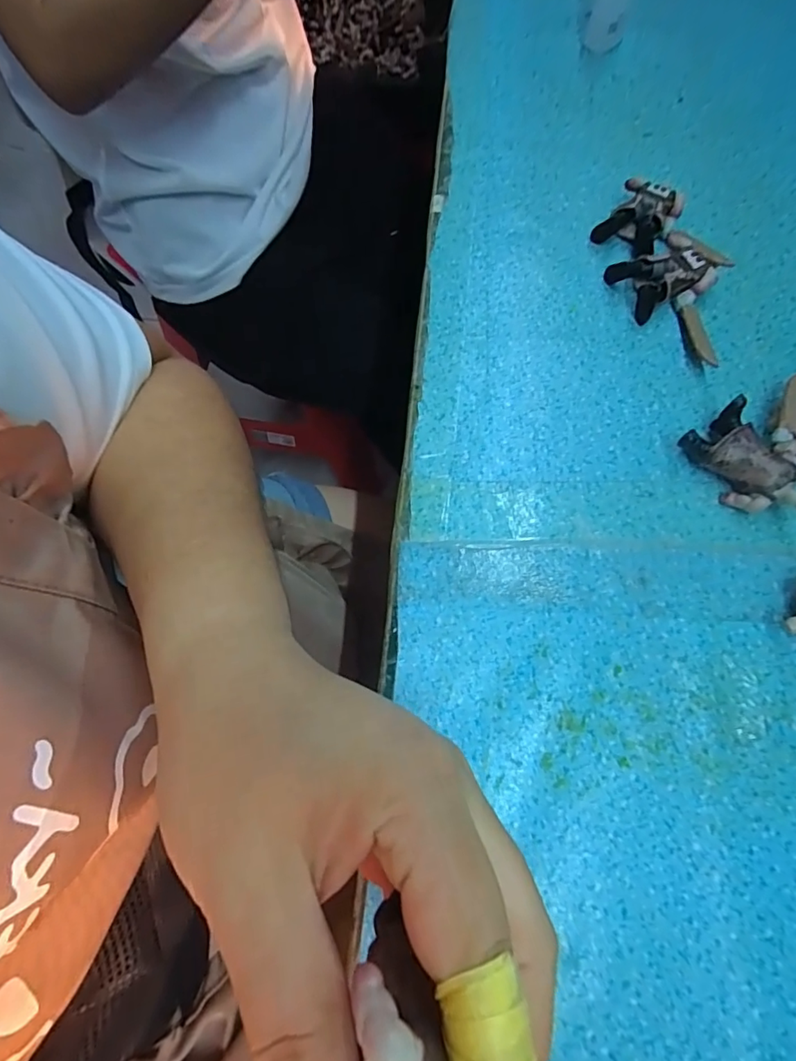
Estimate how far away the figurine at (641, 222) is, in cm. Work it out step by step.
Opposite edges: (641, 179), (595, 245)
Real size ≈ 4.8 cm
Size in pixels = √((641 - 595)² + (245 - 179)²) = 80 px
Focal length ≈ 500 px
Depth = focal length · real size / size in pixels = 500 · 4.8 / 80 = 30.0 cm
